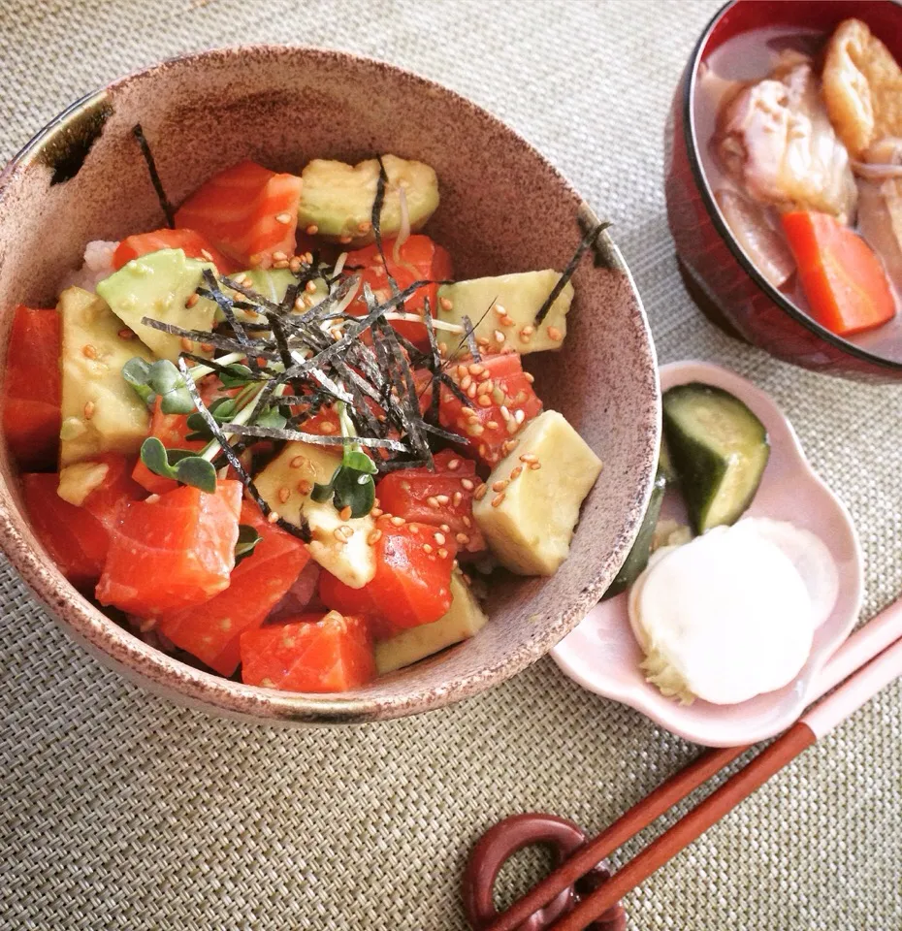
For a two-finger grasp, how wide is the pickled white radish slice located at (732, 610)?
Probably around 0.044 meters.
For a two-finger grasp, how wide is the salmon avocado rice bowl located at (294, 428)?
Probably around 0.135 meters.
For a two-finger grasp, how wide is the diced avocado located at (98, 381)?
Probably around 0.020 meters.
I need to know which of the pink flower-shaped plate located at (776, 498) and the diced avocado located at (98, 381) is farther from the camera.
The pink flower-shaped plate, I'd say.
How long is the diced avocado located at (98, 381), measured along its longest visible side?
That's around 0.034 meters.
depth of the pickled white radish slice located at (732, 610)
I'd say 0.349 meters.
